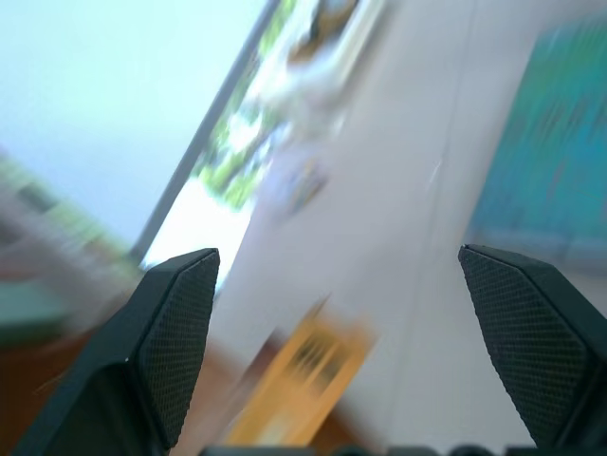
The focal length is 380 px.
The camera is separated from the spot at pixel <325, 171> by 23 in.
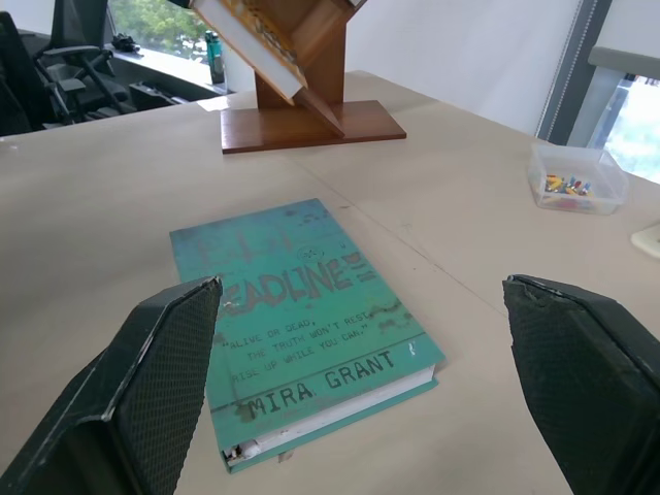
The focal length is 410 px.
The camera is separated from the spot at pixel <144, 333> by 3 in.
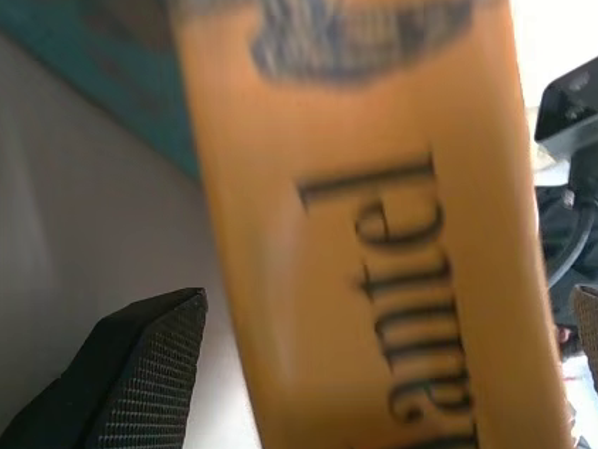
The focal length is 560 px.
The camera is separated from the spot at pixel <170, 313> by 3 in.
